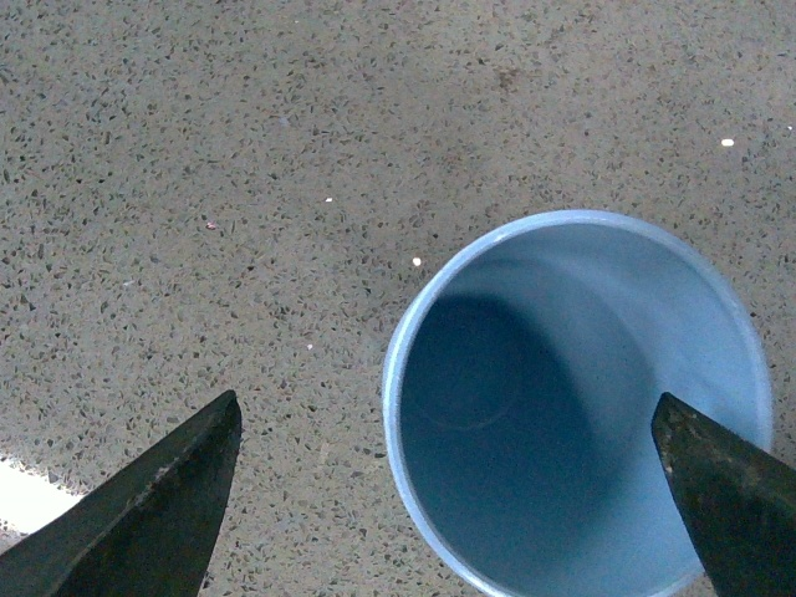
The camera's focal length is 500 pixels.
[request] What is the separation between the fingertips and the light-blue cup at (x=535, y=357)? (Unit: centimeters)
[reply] 10.0 centimeters
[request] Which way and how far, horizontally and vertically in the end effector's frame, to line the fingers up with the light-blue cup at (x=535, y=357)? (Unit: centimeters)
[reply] 4.4 centimeters right, then 4.4 centimeters down
